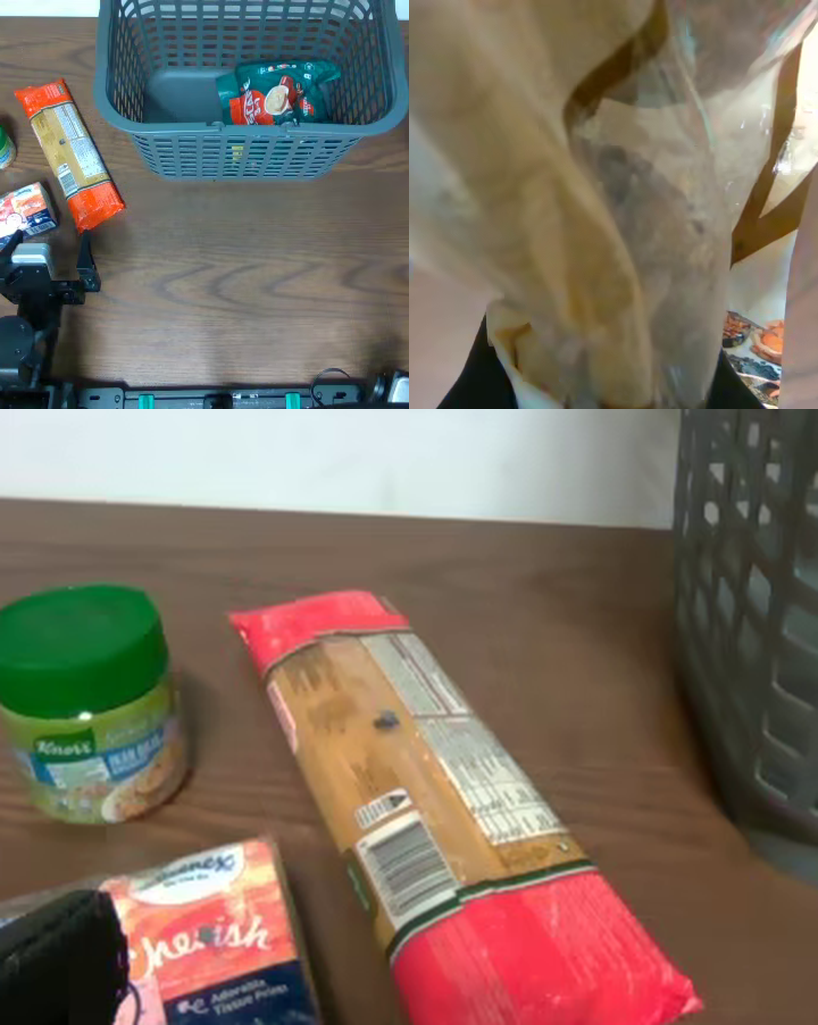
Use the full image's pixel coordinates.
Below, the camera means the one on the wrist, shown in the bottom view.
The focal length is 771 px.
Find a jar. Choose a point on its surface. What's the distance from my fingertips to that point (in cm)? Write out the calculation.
Where the fingertips would meet: at (483, 936), depth ≈ 9.5 cm
Jar: at (83, 698), depth ≈ 28.6 cm
Forward = object depth - fingertip depth = 28.6 - 9.5 = 19.1 cm
Right of the fingertips ≈ -15.1 cm
Down from the fingertips ≈ -2.1 cm
Straight-line distance = √(forward² + right² + down²) = √(19.1² + (-15.1)² + (-2.1)²) = 24.4 cm
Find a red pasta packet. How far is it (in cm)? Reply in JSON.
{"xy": [436, 827], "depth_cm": 29.0}
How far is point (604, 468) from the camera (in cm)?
59.8
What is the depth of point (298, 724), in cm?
35.3
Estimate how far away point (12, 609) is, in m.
0.30
